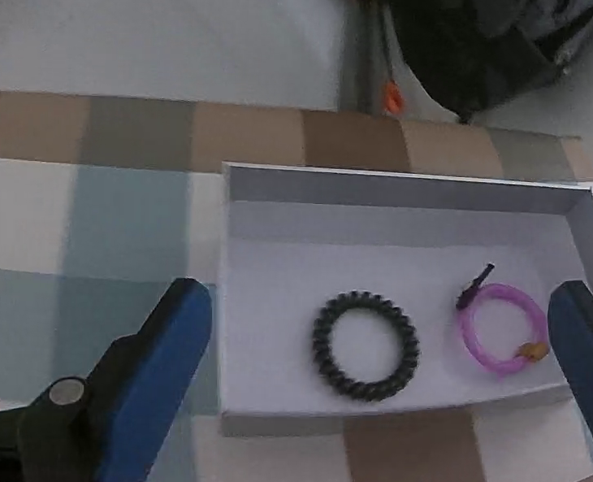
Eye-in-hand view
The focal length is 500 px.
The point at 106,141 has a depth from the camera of 25.7 centimeters.
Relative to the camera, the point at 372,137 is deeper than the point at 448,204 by 6.8 centimeters.
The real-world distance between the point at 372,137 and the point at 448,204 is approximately 8.6 centimeters.
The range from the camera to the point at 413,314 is 24.0 centimeters.
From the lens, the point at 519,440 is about 21.6 centimeters away.
